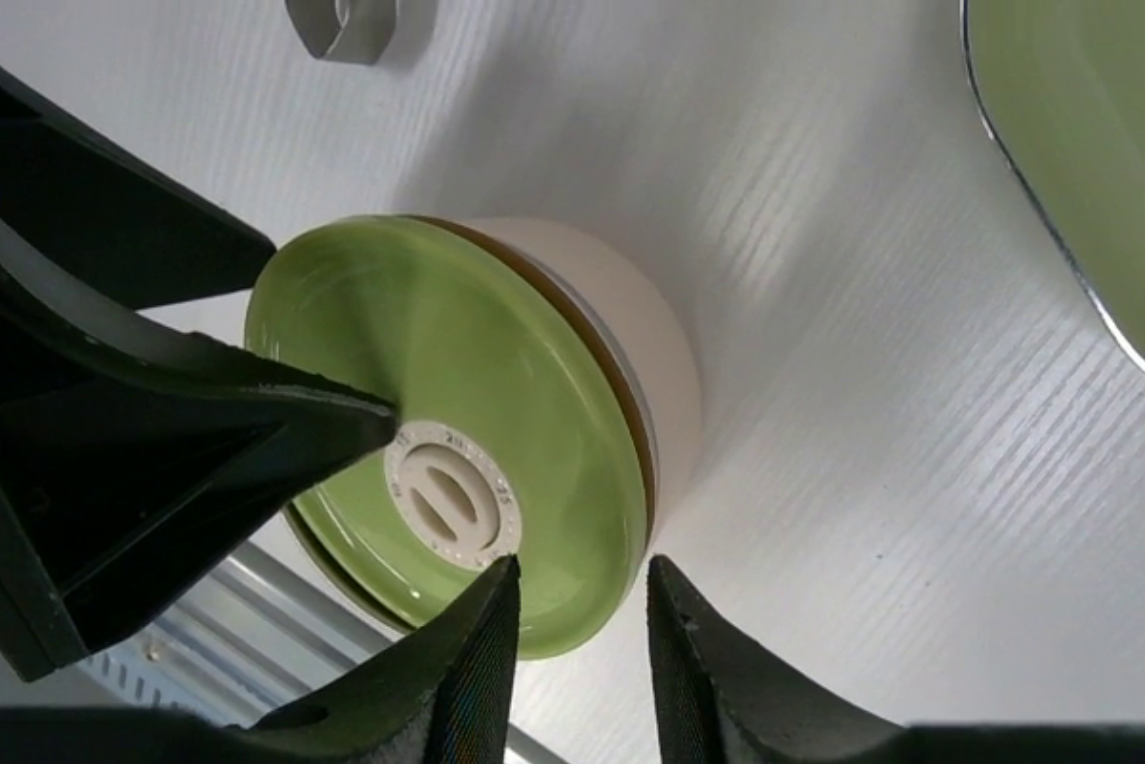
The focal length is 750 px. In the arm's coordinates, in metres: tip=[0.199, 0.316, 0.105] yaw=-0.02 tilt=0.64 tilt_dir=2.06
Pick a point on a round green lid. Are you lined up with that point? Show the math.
Round green lid: pixel (392, 306)
Going straight down, the gripper lands at: (600, 540)
Error right in the picture: about -0.048 m
Error up in the picture: about 0.047 m
Picture right, in the arm's axes = (cos(yaw), sin(yaw)) = (cos(-0.02), sin(-0.02)) = (1.000, -0.020)
Picture up, in the arm's axes = (-sin(yaw), cos(yaw)) = (0.020, 1.000)
Move = error right * picture right + error up * picture up = -0.048 * (1.000, -0.020) + 0.047 * (0.020, 1.000) = (-0.047, 0.048) m
New position = tip + move = (0.199, 0.316) + (-0.047, 0.048) = (0.152, 0.364) m
Length of the move = sqrt((-0.047)^2 + 0.048^2) = 0.067 m
Lined up (within 0.02 m)? 0.067 >= 0.02, so no
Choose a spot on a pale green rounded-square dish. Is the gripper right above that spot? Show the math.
Pale green rounded-square dish: pixel (1090, 86)
Going straight down, the gripper lands at: (600, 540)
Error right in the picture: about 0.091 m
Error up in the picture: about 0.096 m
Picture right, in the arm's axes = (cos(yaw), sin(yaw)) = (cos(-0.02), sin(-0.02)) = (1.000, -0.020)
Picture up, in the arm's axes = (-sin(yaw), cos(yaw)) = (0.020, 1.000)
Move = error right * picture right + error up * picture up = 0.091 * (1.000, -0.020) + 0.096 * (0.020, 1.000) = (0.093, 0.094) m
New position = tip + move = (0.199, 0.316) + (0.093, 0.094) = (0.292, 0.410) m
Length of the move = sqrt(0.093^2 + 0.094^2) = 0.132 m
Lined up (within 0.02 m)? 0.132 >= 0.02, so no
